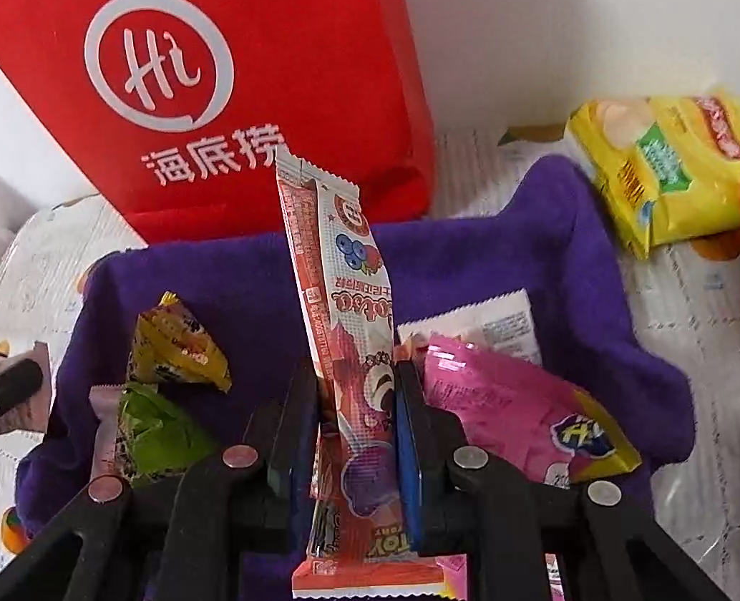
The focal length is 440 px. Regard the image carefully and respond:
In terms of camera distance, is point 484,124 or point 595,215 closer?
point 595,215

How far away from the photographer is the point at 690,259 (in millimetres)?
223

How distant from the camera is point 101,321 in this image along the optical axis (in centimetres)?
26.9

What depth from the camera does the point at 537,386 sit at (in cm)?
15.8

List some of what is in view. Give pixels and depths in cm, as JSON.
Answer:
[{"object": "purple towel", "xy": [490, 232], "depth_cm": 22.8}, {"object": "long red berry stick packet", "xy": [340, 318], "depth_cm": 10.7}, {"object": "pink packet", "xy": [519, 418], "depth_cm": 15.2}, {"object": "yellow packet", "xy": [179, 346], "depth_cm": 22.9}, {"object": "green packet", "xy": [157, 432], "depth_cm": 18.6}]

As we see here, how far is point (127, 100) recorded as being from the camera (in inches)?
7.48

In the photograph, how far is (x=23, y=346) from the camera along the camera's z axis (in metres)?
0.313

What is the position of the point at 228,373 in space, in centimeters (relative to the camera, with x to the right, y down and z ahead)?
(-8.2, 4.4, 24.6)

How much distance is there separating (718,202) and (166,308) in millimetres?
330

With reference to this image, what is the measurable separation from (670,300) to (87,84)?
0.348 meters

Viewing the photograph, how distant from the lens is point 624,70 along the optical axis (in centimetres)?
26.5

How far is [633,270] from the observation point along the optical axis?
23.1 centimetres

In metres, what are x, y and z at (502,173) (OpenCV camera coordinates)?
(0.095, -0.089, 0.295)

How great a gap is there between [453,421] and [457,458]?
0.051 feet

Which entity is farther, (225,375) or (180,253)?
(180,253)

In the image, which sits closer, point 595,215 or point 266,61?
point 266,61

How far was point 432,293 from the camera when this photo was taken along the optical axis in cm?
24.3

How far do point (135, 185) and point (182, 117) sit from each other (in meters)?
0.079
